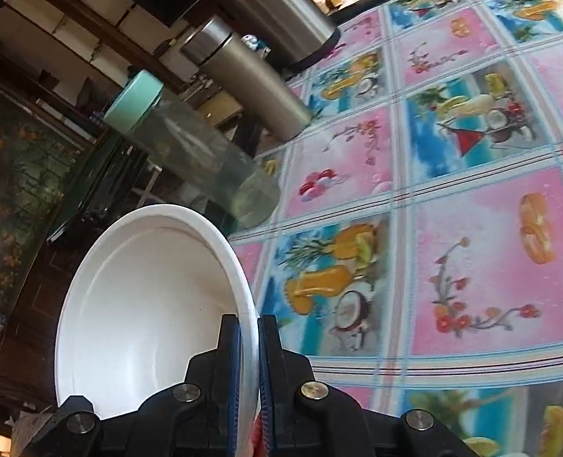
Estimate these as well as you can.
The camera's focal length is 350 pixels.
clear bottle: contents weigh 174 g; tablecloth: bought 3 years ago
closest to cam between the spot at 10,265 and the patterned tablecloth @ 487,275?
The patterned tablecloth @ 487,275.
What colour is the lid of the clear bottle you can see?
Mint green
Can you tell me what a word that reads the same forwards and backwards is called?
A palindrome
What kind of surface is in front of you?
A table with a patterned cloth
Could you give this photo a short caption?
A robot's gripper holds a white bowl near bottles on a colourful tablecloth.
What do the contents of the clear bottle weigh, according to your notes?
174 g
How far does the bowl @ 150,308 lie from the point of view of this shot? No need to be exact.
0.2 m.
